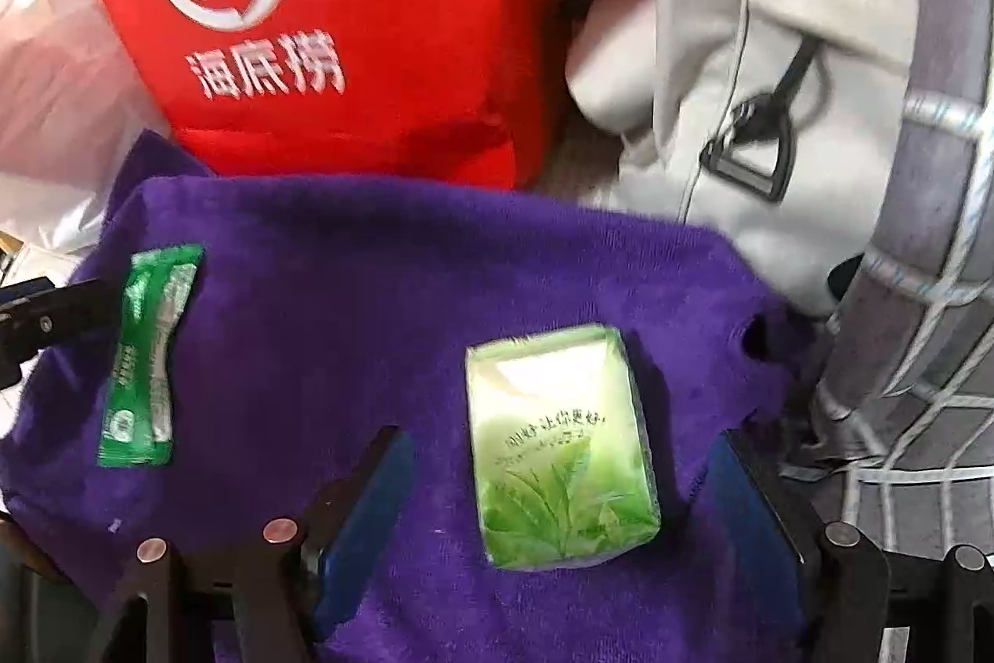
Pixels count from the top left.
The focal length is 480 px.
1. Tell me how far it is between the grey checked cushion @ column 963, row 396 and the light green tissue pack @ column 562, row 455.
Somewhere around 14.0 cm.
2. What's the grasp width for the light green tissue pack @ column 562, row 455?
Around 5.5 cm across.
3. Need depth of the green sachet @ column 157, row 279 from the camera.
Its depth is about 19.3 cm.
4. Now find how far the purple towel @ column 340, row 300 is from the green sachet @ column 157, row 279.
About 12.2 cm, straight-line.
